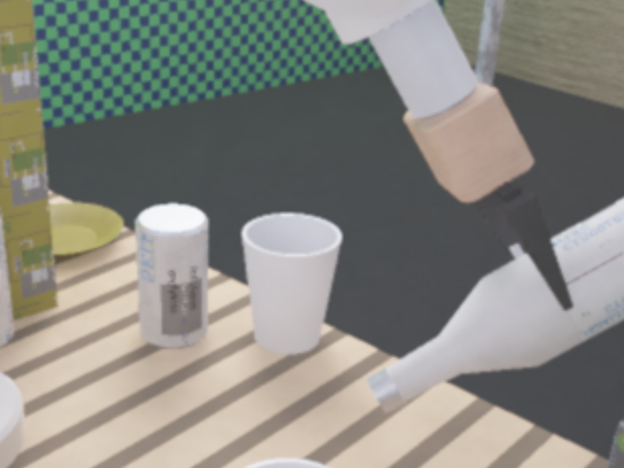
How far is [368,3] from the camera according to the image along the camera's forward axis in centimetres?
55.5

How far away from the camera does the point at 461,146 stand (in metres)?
0.60

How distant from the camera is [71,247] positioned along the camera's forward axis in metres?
0.98

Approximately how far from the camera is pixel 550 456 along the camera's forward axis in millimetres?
710

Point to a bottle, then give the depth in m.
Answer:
(596, 275), 0.643 m

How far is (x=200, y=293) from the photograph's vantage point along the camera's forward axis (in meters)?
0.80

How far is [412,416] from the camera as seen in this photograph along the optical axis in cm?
74.5

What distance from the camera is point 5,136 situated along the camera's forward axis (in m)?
0.77

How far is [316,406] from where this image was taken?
29.48 inches

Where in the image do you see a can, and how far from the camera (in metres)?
[172, 275], 0.776 metres
